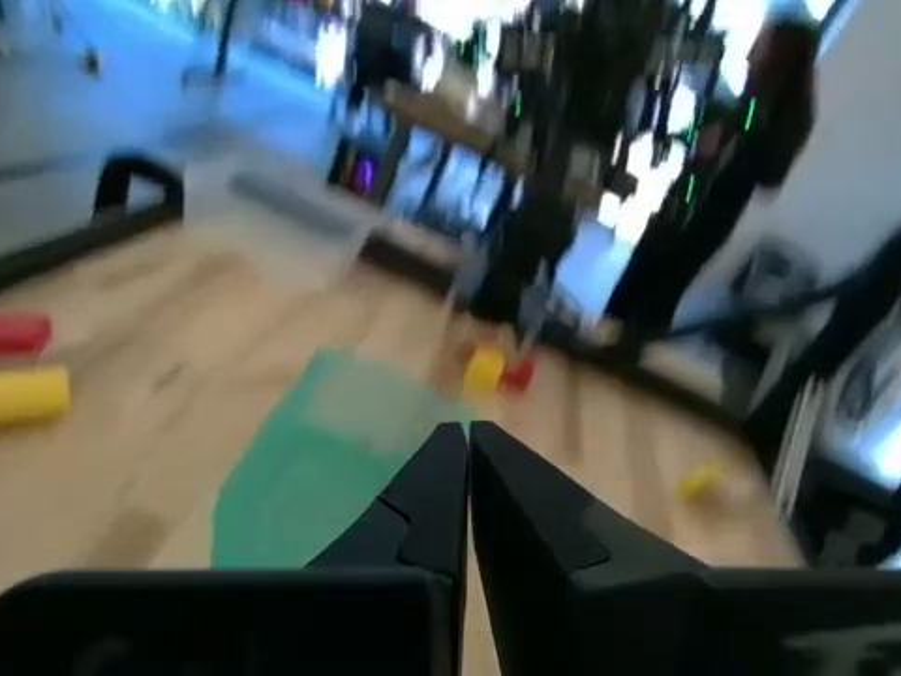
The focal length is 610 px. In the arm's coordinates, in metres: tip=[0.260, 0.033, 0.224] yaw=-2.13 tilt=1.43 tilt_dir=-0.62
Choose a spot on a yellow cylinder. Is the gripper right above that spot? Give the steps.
Yellow cylinder: pixel (0, 397)
Going straight down, the gripper lands: below the image
Error right in the image ≈ -0.180 m
Error up in the image ≈ 0.205 m
Image right, in the arm's axes = (cos(yaw), sin(yaw)) = (cos(-2.13), sin(-2.13)) = (-0.531, -0.848)
Image up, in the arm's axes = (-sin(yaw), cos(yaw)) = (0.848, -0.531)
Move = error right × image right + error up × image up = -0.180 × (-0.531, -0.848) + 0.205 × (0.848, -0.531) = (0.269, 0.044) m
Target = tip + move = (0.260, 0.033) + (0.269, 0.044) = (0.529, 0.077) m
Length of the move = √(0.269² + 0.044²) = 0.273 m
Lined up (within 0.02 m)? 0.273 ≥ 0.02, so no
